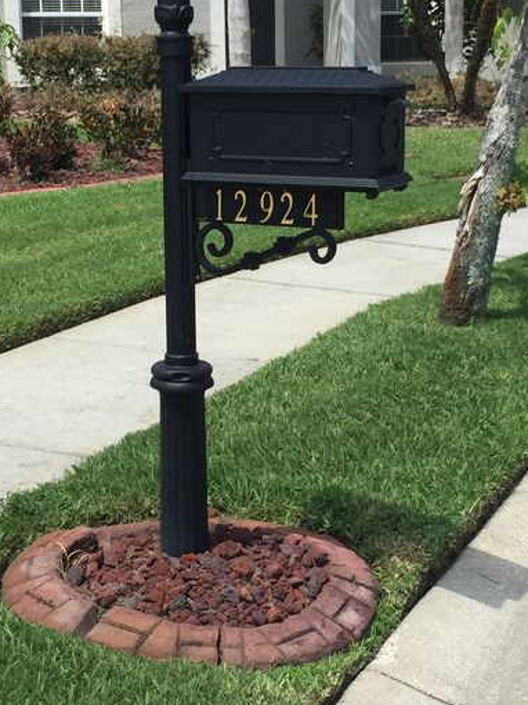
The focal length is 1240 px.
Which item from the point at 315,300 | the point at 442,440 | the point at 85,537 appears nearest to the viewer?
the point at 85,537

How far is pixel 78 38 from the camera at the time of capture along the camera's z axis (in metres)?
17.1

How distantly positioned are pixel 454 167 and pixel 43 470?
27.7 ft

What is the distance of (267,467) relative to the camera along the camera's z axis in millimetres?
4768

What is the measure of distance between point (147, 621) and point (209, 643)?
0.70 feet

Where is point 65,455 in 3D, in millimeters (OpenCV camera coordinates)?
(-827, 429, 5163)

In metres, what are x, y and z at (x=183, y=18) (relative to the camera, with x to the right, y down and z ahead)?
(-0.23, -0.96, 3.53)

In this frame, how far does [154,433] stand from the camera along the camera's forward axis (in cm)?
523

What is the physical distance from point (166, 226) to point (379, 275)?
4.89m

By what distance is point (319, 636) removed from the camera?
359 centimetres

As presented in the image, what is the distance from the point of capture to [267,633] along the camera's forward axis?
11.7ft

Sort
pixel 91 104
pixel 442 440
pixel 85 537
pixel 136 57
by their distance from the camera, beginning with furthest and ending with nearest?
pixel 136 57
pixel 91 104
pixel 442 440
pixel 85 537

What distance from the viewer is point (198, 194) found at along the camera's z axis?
3.62 m

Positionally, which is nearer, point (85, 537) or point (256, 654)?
point (256, 654)

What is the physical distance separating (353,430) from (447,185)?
690 centimetres

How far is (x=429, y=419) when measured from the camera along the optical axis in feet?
17.4

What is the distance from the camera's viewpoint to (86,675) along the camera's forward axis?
332 cm

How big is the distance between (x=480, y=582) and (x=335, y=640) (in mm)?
719

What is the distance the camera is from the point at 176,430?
384cm

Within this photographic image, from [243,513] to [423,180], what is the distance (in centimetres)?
807

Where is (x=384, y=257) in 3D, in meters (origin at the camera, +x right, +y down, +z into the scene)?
(0.87, -0.69, 8.96)

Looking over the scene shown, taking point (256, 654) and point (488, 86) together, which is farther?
point (488, 86)

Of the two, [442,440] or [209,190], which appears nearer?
[209,190]
